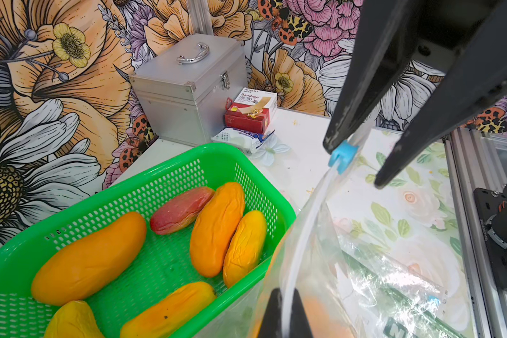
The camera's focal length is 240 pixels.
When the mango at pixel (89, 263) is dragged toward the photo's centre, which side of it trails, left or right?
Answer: left
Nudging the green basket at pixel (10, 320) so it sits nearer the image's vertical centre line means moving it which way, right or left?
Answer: right
